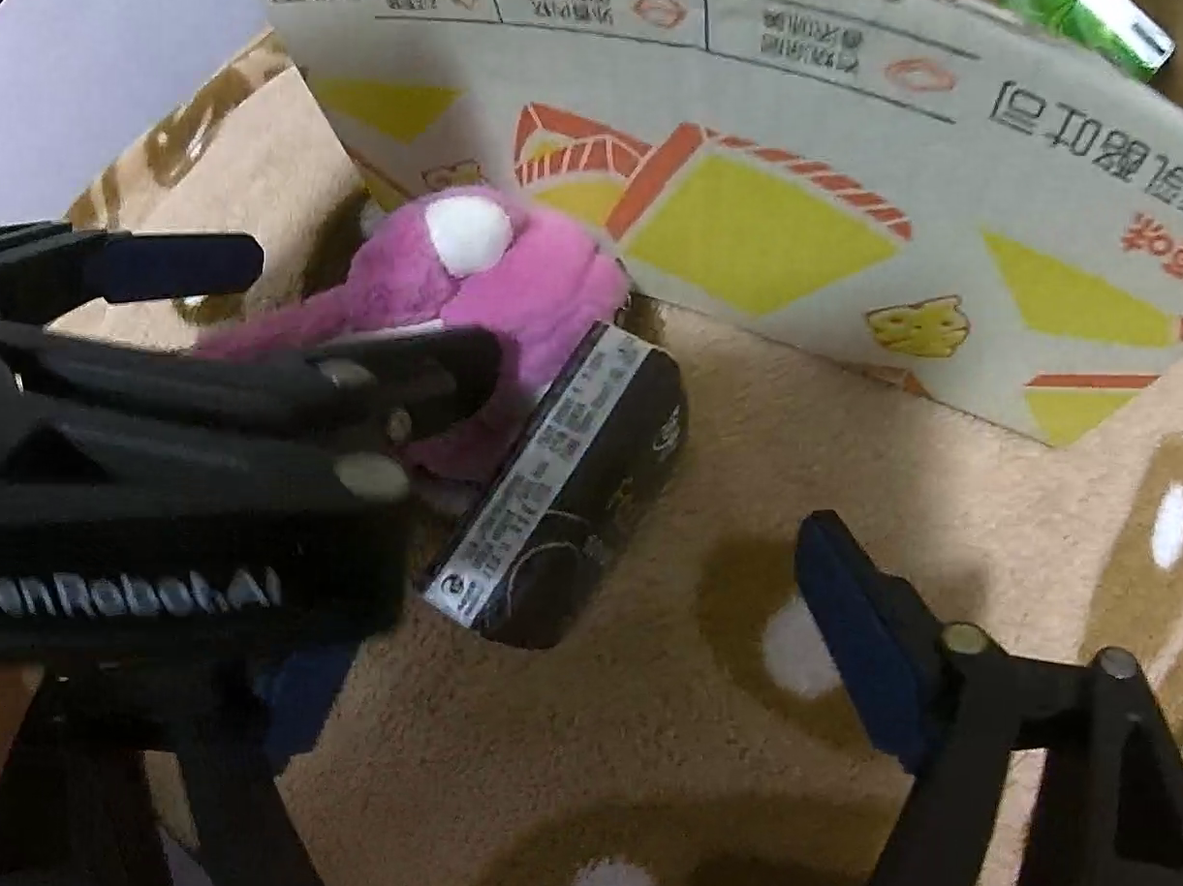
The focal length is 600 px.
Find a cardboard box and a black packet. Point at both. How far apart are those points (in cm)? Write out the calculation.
Cardboard box: at (722, 31), depth ≈ 8.3 cm
Black packet: at (523, 564), depth ≈ 10.1 cm
Gap across the image ≈ 9.4 cm
Depth gap = 10.1 - 8.3 = 1.8 cm
Straight-line distance = sqrt(gap across the image^2 + depth gap^2) = sqrt(9.4^2 + 1.8^2) = 9.6 cm
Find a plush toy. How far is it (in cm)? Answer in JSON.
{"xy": [463, 254], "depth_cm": 11.8}
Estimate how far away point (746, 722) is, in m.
0.122
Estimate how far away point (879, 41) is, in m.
0.071
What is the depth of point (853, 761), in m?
0.112
